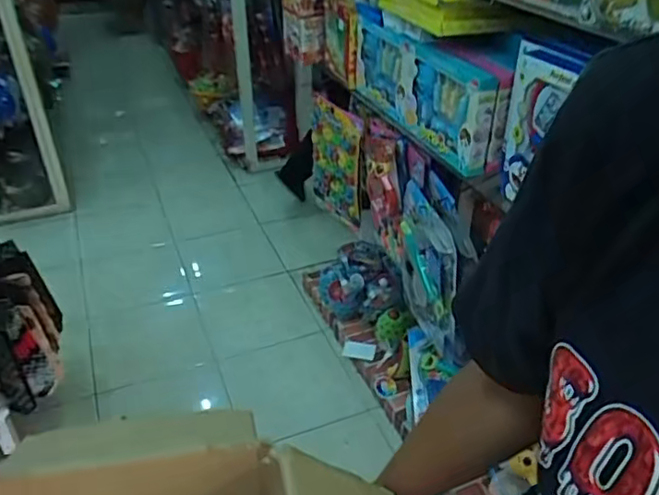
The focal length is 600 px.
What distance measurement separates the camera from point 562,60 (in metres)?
0.929

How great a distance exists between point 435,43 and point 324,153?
0.689 m

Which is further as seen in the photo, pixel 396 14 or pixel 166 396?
pixel 166 396

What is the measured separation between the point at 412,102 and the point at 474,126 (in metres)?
0.240

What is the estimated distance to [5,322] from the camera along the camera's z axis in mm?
1514

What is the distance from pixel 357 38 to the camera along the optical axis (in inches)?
58.23

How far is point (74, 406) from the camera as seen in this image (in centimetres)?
192.8

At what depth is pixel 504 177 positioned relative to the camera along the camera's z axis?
109.6 cm

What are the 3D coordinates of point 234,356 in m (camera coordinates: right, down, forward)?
(-0.325, 0.376, 2.061)

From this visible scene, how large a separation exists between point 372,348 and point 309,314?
1.036 feet

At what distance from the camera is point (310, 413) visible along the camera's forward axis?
1.828 meters

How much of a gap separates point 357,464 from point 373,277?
0.640 meters

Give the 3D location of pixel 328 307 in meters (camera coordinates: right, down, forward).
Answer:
(-0.005, 0.214, 2.126)

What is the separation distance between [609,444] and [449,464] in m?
0.326

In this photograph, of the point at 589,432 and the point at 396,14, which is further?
the point at 396,14

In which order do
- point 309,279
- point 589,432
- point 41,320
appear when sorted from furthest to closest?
1. point 309,279
2. point 41,320
3. point 589,432

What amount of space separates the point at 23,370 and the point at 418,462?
1326mm

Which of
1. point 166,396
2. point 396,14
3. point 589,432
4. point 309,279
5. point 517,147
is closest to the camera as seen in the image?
point 589,432

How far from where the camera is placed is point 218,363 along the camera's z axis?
2.059m

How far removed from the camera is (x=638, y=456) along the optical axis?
26.6 cm

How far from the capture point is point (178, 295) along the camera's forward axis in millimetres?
2484

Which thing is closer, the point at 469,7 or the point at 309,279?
the point at 469,7

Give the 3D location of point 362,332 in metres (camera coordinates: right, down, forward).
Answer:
(0.109, 0.283, 1.989)
